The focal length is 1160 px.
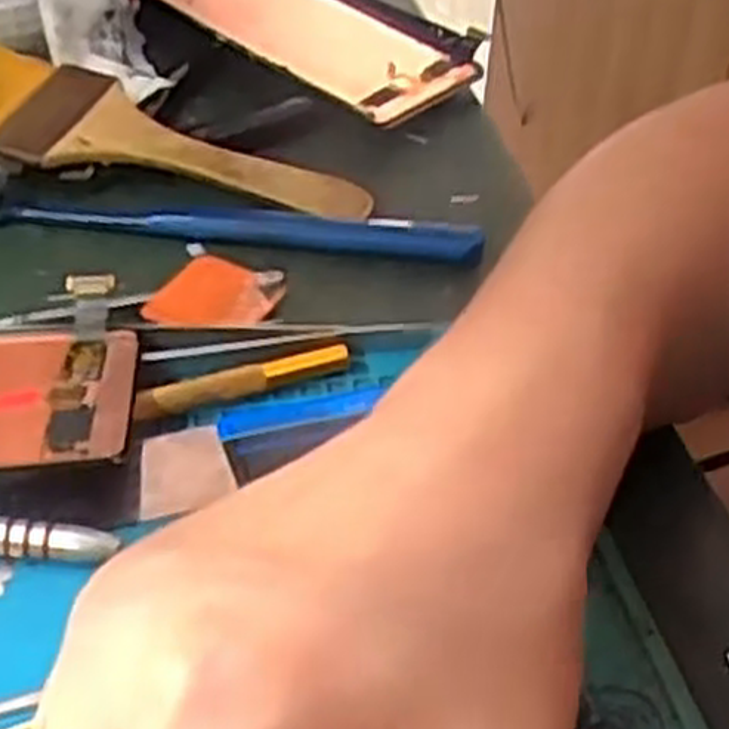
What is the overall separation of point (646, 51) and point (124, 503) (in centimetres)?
116.7

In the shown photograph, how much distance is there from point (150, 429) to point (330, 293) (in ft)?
0.298

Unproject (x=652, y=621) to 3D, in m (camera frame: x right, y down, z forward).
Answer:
(0.070, 0.063, 0.277)

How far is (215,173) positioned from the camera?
0.423 m

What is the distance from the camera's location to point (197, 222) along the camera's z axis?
1.329ft

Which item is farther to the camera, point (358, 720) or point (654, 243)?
point (654, 243)

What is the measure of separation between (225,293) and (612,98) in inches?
42.09

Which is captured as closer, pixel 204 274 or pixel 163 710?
pixel 163 710

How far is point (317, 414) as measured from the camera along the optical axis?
1.083ft

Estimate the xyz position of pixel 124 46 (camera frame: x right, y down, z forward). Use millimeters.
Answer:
(-101, -134, 500)

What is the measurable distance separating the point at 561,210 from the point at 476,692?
168 millimetres

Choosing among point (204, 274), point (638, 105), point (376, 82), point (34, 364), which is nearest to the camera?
point (34, 364)

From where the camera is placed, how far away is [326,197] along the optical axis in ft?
1.382

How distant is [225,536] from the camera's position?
0.184 metres

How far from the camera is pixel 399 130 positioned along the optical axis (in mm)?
458

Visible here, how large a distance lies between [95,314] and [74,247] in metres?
0.068

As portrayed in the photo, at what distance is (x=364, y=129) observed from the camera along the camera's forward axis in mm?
457

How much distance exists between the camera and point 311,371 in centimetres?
34.1

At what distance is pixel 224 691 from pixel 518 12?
46.02 inches

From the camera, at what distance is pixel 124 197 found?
41.6 cm

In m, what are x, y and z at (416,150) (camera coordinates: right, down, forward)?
(0.021, -0.084, 0.459)

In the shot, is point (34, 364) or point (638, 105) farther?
point (638, 105)

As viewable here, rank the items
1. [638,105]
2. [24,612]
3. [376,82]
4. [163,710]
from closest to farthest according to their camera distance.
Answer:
[163,710] < [24,612] < [376,82] < [638,105]
